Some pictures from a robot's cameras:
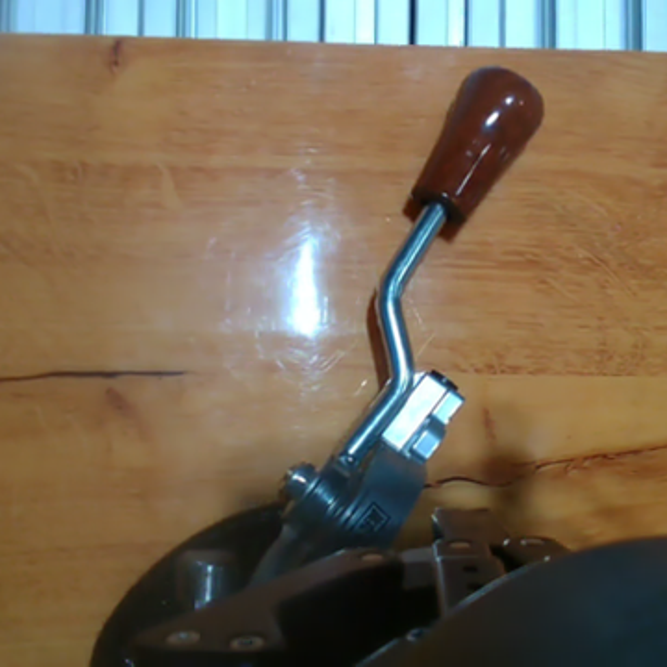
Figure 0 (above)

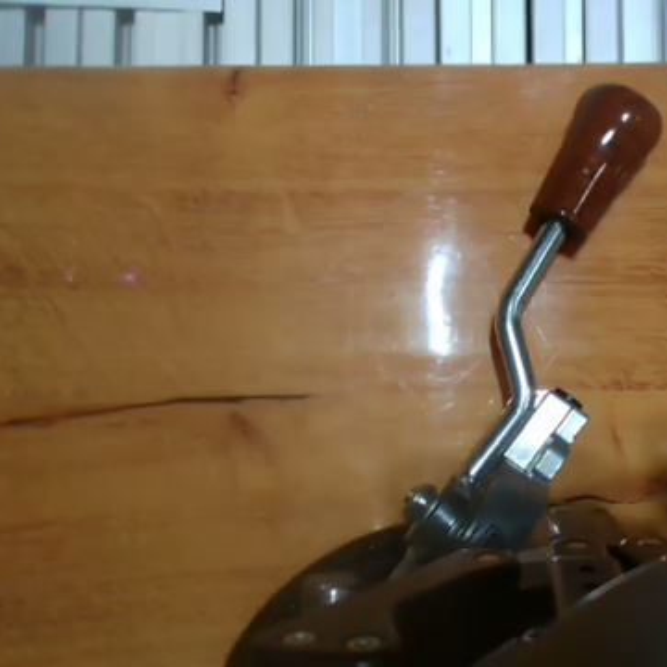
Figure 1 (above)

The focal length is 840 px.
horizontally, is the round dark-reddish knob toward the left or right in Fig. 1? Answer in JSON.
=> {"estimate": "right"}
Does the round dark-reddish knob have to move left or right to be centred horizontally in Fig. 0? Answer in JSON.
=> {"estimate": "left"}
